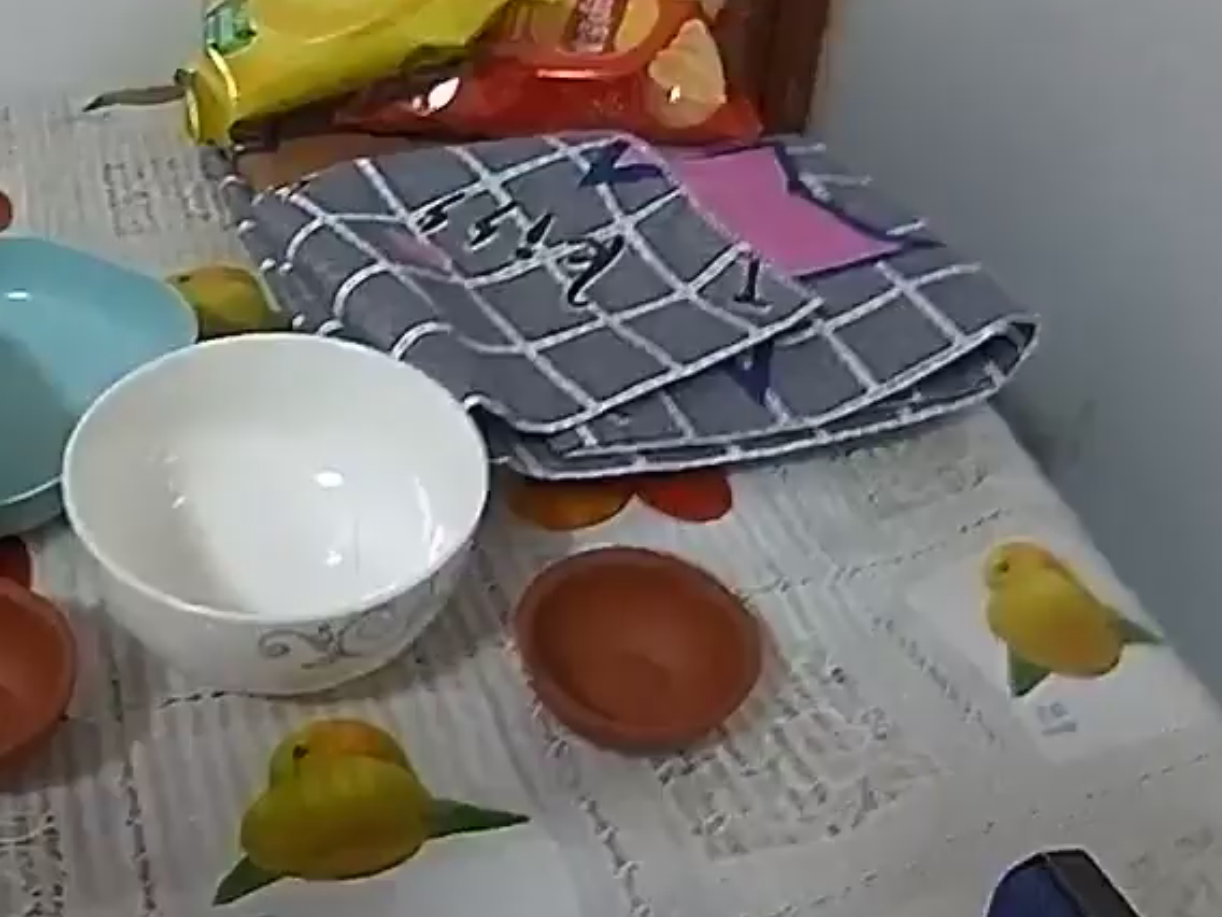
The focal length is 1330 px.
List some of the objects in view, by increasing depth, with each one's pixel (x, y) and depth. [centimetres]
small brown clay bowl: [633, 649], 39.6 cm
white bowl: [280, 513], 42.2 cm
checkered folded cloth: [603, 304], 50.2 cm

